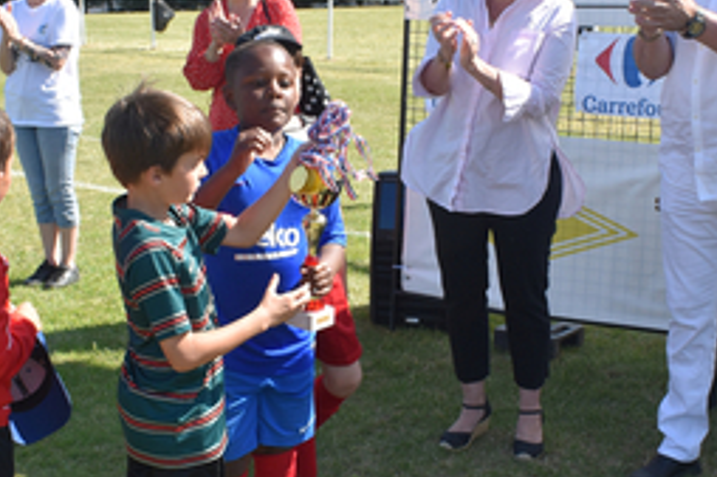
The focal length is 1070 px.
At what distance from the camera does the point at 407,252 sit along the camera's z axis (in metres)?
5.96

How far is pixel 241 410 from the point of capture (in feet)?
10.0

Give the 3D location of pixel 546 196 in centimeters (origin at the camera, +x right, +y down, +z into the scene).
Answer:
(74, -17, 425)

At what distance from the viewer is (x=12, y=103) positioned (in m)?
6.39

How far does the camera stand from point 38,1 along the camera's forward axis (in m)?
6.57

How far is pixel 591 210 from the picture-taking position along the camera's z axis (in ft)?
18.2

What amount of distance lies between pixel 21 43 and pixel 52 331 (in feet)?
5.60

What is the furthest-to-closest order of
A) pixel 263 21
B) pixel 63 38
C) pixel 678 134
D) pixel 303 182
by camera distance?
pixel 63 38 > pixel 263 21 > pixel 678 134 > pixel 303 182

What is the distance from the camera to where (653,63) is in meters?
3.99

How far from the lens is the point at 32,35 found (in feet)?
21.3

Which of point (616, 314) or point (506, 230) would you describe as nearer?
point (506, 230)

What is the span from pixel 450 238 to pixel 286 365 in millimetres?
1407

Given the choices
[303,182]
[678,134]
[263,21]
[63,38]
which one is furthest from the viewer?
[63,38]

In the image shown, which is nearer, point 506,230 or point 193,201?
point 193,201

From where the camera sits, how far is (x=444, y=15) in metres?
4.02

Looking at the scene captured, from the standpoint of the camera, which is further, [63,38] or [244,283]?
[63,38]

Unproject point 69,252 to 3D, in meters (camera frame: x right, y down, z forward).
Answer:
(-1.86, 0.09, 6.92)

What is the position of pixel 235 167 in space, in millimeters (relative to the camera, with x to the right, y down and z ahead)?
(-332, -191, 2913)

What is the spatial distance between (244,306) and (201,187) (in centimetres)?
37

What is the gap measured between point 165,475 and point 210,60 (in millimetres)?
2818

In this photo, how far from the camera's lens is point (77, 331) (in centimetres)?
598

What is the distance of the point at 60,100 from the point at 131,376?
4134mm

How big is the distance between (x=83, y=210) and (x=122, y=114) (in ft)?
21.4
